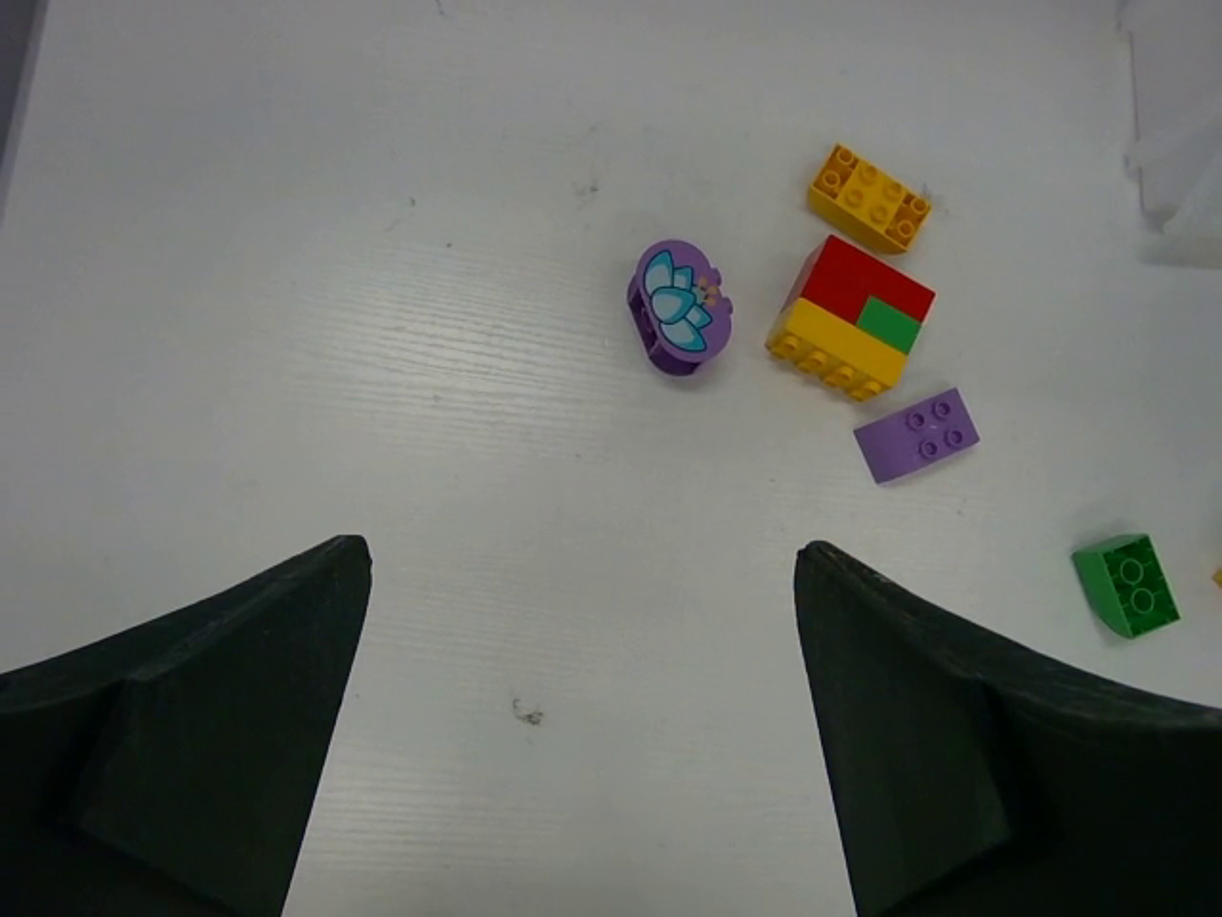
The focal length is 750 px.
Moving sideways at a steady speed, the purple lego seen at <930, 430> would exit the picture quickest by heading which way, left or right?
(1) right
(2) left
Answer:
(1)
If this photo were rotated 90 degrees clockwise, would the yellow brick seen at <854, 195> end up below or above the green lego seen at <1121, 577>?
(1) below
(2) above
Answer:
(2)
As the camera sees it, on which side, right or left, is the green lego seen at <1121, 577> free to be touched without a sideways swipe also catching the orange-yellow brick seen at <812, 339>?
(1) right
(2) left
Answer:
(1)
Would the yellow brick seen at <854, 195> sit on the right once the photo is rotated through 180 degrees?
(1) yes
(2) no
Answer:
(2)
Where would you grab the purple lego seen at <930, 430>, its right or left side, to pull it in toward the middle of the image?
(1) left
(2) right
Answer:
(1)
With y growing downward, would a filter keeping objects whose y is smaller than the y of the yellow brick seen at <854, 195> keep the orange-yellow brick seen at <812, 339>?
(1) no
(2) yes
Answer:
(1)
